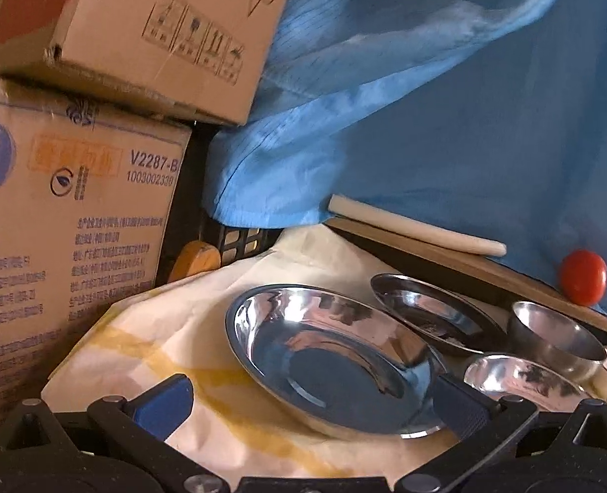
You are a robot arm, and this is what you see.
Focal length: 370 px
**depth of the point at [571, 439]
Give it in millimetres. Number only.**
60

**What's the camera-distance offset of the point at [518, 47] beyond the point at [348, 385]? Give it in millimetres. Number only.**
144

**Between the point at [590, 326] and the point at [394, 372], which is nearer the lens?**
point at [394, 372]

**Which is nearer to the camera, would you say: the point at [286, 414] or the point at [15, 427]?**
point at [15, 427]

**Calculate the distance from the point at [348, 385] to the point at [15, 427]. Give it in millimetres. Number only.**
209

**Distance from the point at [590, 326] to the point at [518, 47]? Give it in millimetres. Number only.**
380

